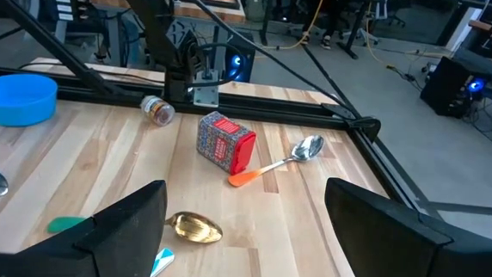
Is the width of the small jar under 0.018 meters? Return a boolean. false
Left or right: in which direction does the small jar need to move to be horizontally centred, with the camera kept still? right
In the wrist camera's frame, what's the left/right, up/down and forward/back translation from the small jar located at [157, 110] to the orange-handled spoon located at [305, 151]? right by 0.259 meters, then down by 0.074 meters, then back by 0.020 meters
